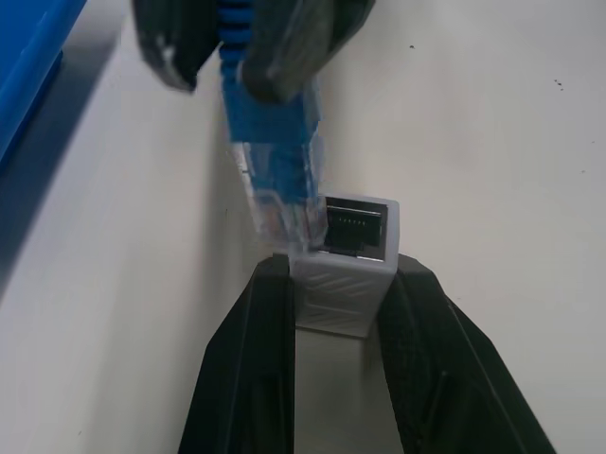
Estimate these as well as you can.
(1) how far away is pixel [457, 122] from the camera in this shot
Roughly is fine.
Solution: Approximately 5 in
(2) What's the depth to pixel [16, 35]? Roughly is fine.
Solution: Approximately 4 in
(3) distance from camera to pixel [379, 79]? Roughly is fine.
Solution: Approximately 5 in
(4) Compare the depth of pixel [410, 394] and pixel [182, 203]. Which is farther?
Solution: Pixel [182, 203]
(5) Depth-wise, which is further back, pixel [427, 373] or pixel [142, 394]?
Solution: Pixel [142, 394]
